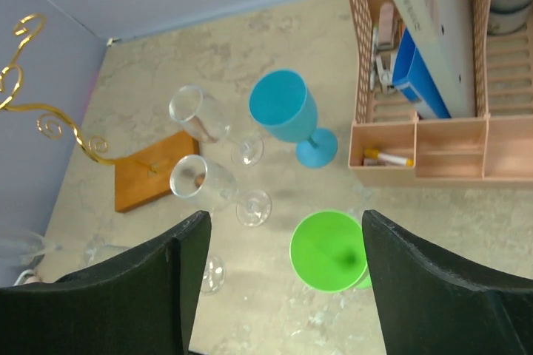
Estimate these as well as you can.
- Operator check: the rack at (506, 148) left or right of TCP? Answer in JSON.
- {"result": "right"}
- Estimate how far from the lens the green cup is. I need it in millimeters. Answer in JSON.
- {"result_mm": 400}
- From the camera, how far is the rack at (506, 148)? I need it in millimeters. Answer in JSON.
- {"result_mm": 404}
- L/R offset to the green cup from the tips? I need it in millimeters. Answer in JSON. Positive means left.
- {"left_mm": -50}
